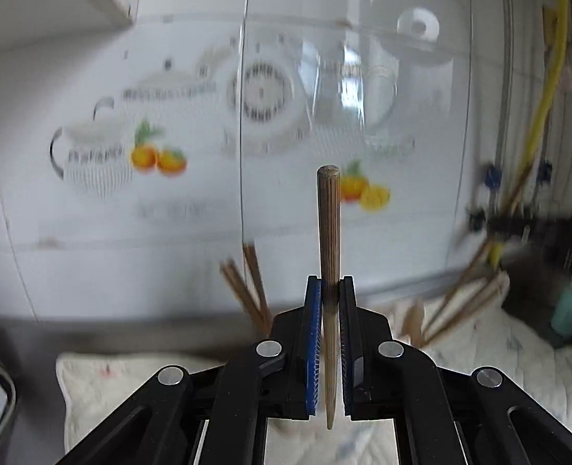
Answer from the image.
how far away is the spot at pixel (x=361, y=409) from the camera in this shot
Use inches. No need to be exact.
It's about 3 in away.
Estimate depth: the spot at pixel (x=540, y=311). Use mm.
Somewhere near 516 mm.
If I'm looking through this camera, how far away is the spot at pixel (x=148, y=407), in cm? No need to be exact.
Looks like 6 cm.
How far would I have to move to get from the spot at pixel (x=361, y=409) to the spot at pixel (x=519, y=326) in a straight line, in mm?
I'd say 613 mm.
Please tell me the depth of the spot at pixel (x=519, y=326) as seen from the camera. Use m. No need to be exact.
The depth is 0.48 m.
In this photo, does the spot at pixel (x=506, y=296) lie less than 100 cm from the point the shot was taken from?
Yes
